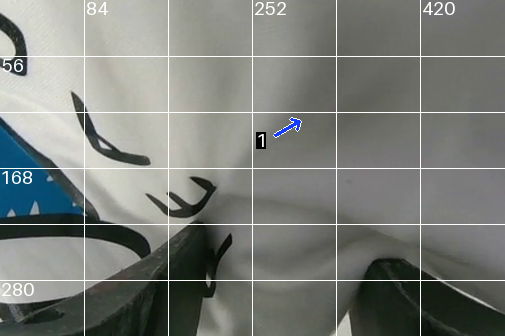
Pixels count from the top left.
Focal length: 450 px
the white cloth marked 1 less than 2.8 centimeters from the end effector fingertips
no
